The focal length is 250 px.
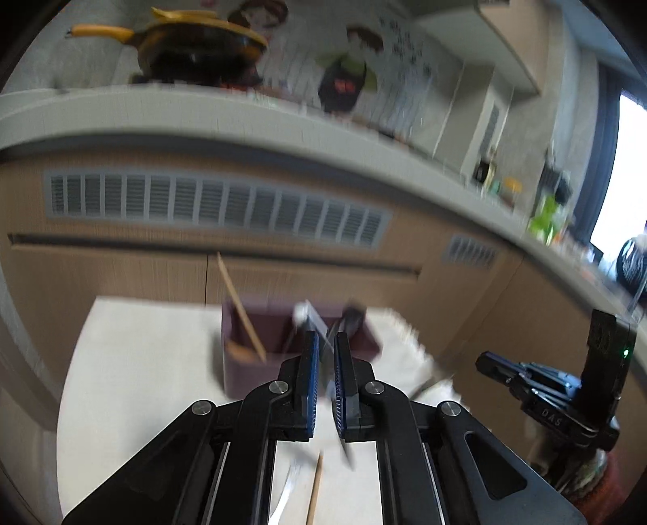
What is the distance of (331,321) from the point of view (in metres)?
0.33

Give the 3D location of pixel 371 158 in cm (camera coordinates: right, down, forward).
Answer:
(6.5, -16.1, 31.7)

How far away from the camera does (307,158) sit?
1.025ft

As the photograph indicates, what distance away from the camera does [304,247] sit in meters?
0.40

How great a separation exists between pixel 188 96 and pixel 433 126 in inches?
42.55

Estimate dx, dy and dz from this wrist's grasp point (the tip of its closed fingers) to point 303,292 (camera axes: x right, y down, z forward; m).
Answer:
(-0.037, 0.000, 0.319)

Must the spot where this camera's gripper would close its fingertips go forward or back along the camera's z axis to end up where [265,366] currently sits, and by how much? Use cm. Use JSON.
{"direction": "forward", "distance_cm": 10.5}

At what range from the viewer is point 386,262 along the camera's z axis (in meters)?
0.48

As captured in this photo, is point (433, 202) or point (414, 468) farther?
point (433, 202)

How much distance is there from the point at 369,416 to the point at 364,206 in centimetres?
35.7

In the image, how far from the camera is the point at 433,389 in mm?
379

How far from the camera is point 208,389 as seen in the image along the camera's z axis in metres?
0.27

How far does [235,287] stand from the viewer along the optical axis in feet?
1.29

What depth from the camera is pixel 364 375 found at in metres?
0.09

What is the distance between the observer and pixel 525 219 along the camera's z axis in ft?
2.61

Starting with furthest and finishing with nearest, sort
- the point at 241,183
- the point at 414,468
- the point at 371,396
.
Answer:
1. the point at 241,183
2. the point at 371,396
3. the point at 414,468

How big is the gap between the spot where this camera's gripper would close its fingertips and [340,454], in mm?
228

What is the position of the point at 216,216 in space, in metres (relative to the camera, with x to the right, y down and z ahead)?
(-0.148, -0.078, 0.314)

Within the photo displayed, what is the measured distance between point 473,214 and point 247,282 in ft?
1.56

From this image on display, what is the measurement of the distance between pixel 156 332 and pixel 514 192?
1.19m

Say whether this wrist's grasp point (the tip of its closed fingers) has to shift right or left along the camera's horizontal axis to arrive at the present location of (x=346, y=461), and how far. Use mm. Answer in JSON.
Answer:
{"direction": "right", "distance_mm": 28}

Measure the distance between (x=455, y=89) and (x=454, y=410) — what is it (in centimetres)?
131.9

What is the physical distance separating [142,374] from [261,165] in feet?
1.05

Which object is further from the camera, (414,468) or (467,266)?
(467,266)

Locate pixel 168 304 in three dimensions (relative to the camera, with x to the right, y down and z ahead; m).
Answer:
(-0.262, 0.053, 0.358)

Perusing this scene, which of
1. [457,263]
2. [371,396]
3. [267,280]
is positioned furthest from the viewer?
[457,263]

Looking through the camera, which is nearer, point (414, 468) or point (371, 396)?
point (414, 468)
